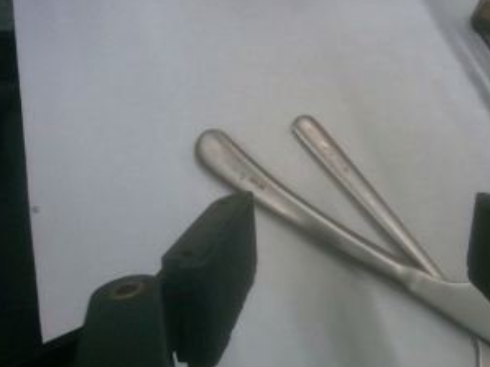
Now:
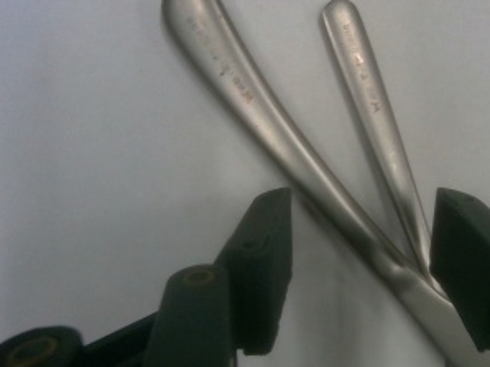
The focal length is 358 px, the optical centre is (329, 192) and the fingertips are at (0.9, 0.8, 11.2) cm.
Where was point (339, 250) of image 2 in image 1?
[346, 266]
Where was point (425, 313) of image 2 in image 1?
[433, 297]
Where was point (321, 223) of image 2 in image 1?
[331, 253]
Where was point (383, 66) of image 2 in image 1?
[342, 145]
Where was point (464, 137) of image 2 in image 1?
[413, 171]
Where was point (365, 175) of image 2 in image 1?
[355, 215]
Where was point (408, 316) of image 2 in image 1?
[417, 302]
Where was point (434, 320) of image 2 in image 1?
[442, 299]
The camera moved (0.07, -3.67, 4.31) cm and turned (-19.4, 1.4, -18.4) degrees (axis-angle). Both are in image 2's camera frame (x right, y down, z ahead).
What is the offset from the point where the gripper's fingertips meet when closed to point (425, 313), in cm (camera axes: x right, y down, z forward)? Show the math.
Same point in image 1: (433, 297)
Lens distortion: small
Without the rotation = (433, 297) rotated by (19.4, -1.4, 18.4) degrees = (401, 199)
Shift in y = 199 - 313 = -114 px
Pixels from centre = 199 - 192 = 7 px
Depth = (focal length · move down - pixels from centre · move ahead) / shift = (358 · (-3.67) - 7 · 4.31) / (-114) = (-1313.86 - 30.17) / (-114) = -1344.03 / (-114) = 11.8 cm
Right of the camera = (x - centre x) · depth / focal length = (425 - 329) · 11.8 / 358 = 3.2 cm
Down from the camera = (y - centre y) · depth / focal length = (313 - 192) · 11.8 / 358 = 4.0 cm
From the fingertips = (right, down, depth) - fingertips = (3.2, 4.0, 11.8) - (0.9, 0.8, 11.2) = (2.3, 3.2, 0.6) cm
Would the fingertips close on that exact spot? no
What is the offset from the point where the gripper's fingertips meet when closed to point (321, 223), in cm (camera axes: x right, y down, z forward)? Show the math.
Same point in image 1: (331, 253)
Lens distortion: small
Without the rotation = (331, 253) rotated by (19.4, -1.4, 18.4) degrees = (322, 129)
Shift in y = 129 - 223 = -94 px
Pixels from centre = 129 - 192 = -63 px
Depth = (focal length · move down - pixels from centre · move ahead) / shift = (358 · (-3.67) - (-63) · 4.31) / (-94) = (-1313.86 - (-271.53)) / (-94) = -1042.33 / (-94) = 11.1 cm
Right of the camera = (x - centre x) · depth / focal length = (321 - 329) · 11.1 / 358 = -0.2 cm
Down from the camera = (y - centre y) · depth / focal length = (223 - 192) · 11.1 / 358 = 1.0 cm
From the fingertips = (right, down, depth) - fingertips = (-0.2, 1.0, 11.1) - (0.9, 0.8, 11.2) = (-1.1, 0.2, -0.1) cm
Would the fingertips close on that exact spot? yes
